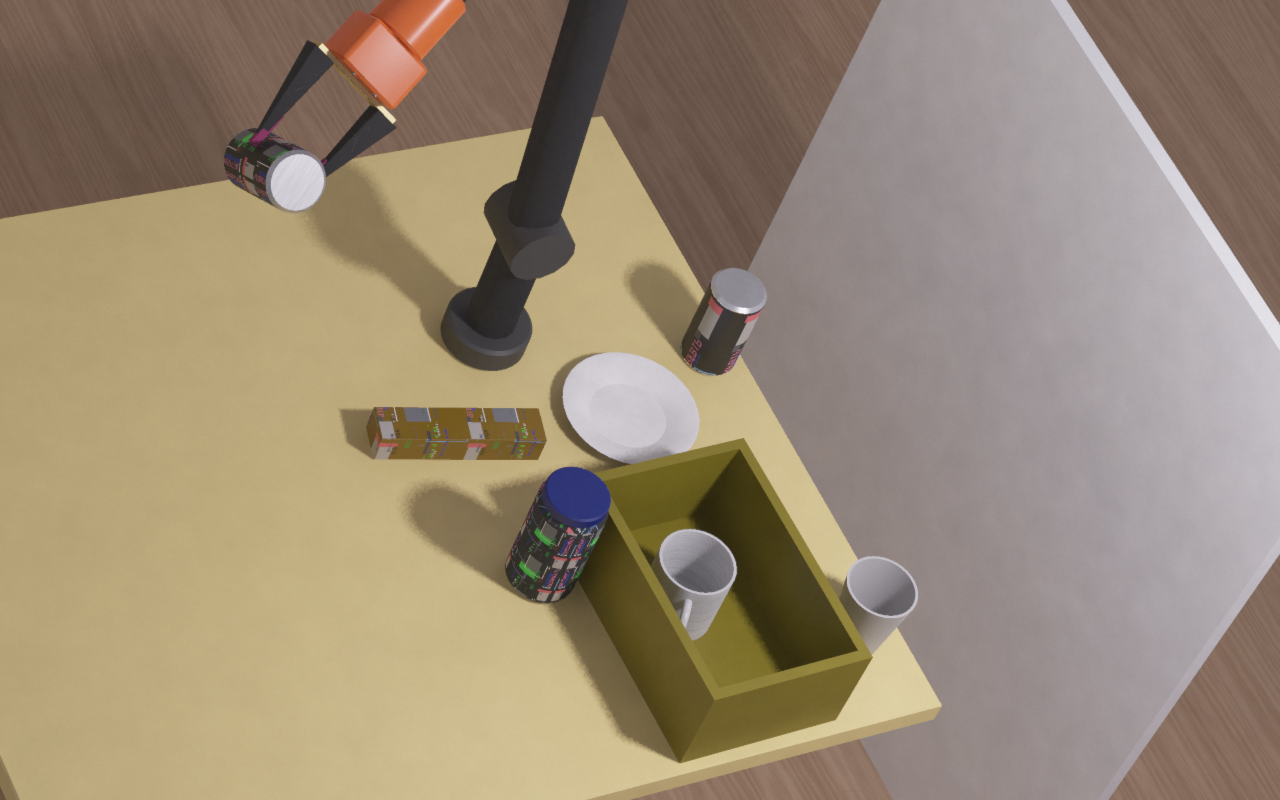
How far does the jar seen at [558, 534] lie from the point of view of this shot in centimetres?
440
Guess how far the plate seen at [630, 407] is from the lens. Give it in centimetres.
470
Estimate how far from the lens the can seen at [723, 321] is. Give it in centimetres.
470
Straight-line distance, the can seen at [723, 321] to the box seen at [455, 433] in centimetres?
35
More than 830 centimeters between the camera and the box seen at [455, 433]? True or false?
False
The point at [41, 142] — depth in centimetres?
564
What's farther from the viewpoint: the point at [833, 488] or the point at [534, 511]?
point at [833, 488]
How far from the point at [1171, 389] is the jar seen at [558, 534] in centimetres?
77
